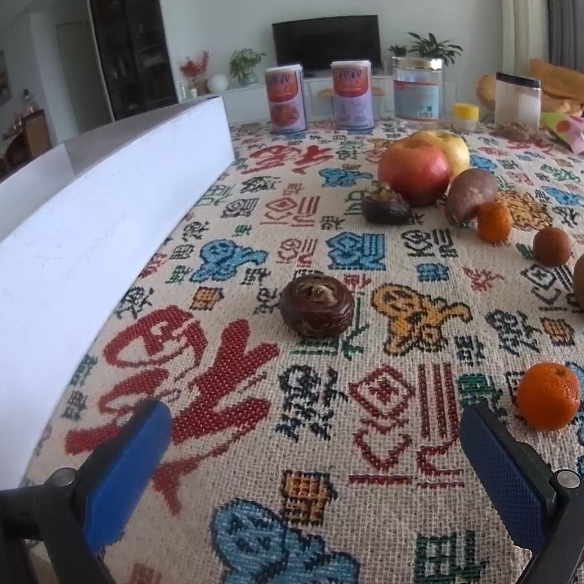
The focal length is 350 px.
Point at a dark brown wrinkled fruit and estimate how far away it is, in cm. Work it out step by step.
Pixel: (316, 303)
Opposite edges: (279, 305), (353, 305)
Apparent size = 353 - 279 = 74 px
Real size: about 4.1 cm
Distance from the camera = focal length * real size / apparent size = 350 * 4.1 / 74 = 19.4 cm
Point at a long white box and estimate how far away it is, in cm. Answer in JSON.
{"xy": [69, 217], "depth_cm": 17.8}
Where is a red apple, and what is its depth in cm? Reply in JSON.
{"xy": [413, 166], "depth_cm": 26.8}
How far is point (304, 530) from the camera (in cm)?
11.6
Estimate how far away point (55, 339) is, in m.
0.172
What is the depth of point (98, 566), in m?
0.039
